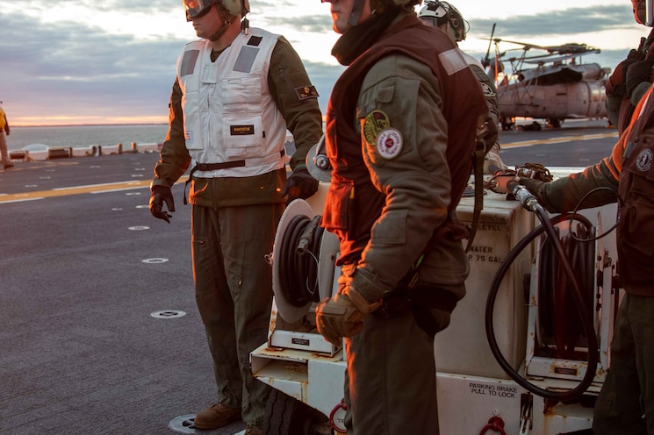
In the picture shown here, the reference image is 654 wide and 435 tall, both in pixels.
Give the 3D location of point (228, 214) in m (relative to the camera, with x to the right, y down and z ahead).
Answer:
(-0.50, -0.02, 4.04)

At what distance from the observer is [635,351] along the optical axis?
9.43 ft

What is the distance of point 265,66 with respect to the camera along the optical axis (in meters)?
4.07

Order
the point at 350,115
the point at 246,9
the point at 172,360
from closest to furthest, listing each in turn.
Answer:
1. the point at 350,115
2. the point at 246,9
3. the point at 172,360

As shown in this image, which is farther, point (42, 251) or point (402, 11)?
point (42, 251)

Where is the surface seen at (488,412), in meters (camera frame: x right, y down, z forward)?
(0.59, 0.73, 3.15)

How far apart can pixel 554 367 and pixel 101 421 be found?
234 centimetres

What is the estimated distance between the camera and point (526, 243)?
2937mm

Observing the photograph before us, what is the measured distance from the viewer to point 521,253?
328 cm

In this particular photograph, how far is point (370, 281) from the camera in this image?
7.65 ft

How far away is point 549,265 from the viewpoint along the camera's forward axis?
3272mm

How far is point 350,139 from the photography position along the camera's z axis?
8.42 feet

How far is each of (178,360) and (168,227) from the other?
18.9 ft

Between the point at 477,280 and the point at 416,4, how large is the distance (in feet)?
3.83

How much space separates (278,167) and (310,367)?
3.96 feet

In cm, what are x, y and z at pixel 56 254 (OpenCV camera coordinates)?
(-304, 43, 879)

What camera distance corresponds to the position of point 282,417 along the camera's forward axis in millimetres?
3473

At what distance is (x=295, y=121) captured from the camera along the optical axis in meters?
4.12

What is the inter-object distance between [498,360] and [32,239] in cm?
798

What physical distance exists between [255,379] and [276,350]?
531mm

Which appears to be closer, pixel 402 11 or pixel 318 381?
pixel 402 11

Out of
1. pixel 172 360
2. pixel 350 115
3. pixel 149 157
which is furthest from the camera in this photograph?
pixel 149 157

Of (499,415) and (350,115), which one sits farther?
(499,415)
